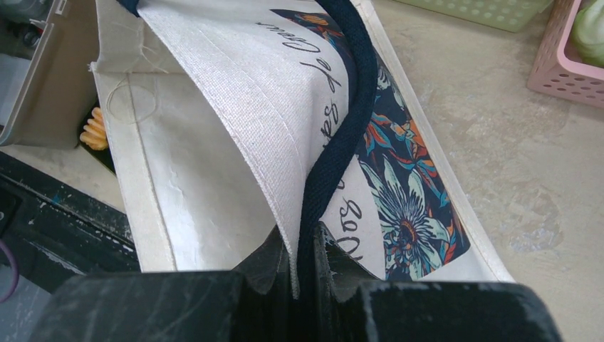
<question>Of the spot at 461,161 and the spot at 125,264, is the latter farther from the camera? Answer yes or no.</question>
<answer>yes</answer>
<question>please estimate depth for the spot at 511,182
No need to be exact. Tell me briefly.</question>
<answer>Approximately 0.36 meters.</answer>
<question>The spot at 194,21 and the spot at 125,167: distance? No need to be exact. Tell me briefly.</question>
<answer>Around 0.20 meters.</answer>
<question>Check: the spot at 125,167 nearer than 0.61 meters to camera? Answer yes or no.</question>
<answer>yes</answer>
